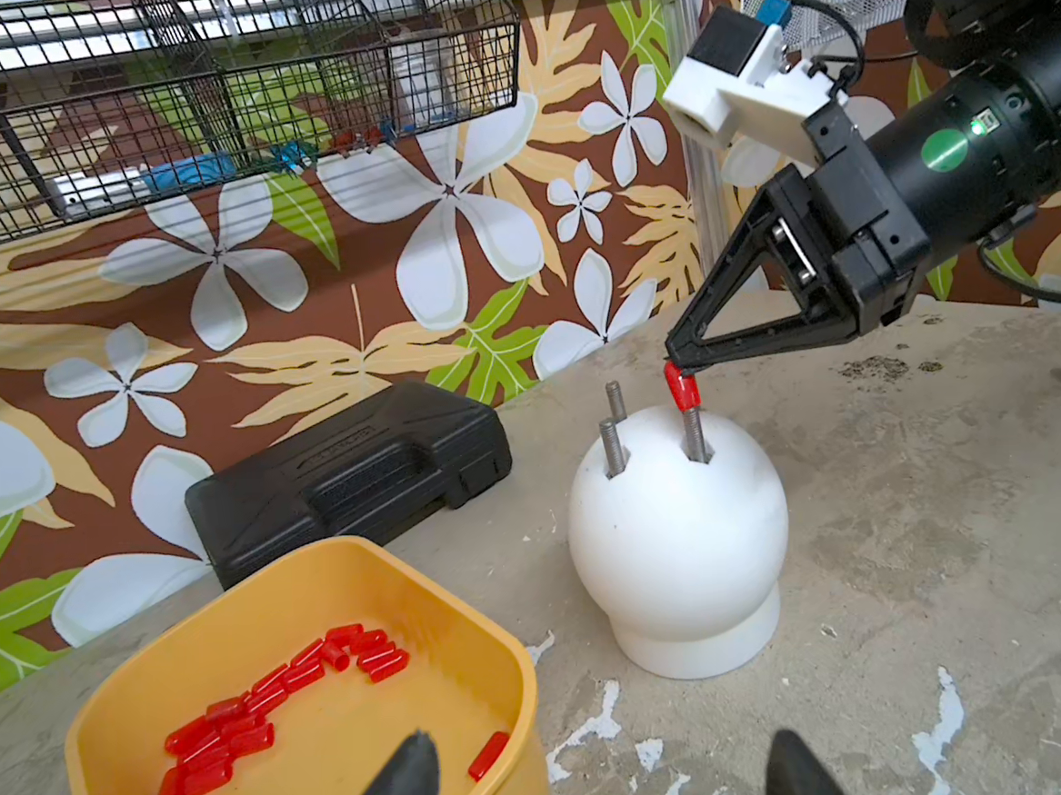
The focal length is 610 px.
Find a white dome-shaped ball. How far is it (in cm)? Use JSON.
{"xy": [675, 528], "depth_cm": 27.9}
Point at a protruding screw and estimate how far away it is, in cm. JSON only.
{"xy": [615, 460], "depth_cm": 29.2}
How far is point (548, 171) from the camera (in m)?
0.73
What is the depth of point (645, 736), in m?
0.30
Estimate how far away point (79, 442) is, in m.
0.50
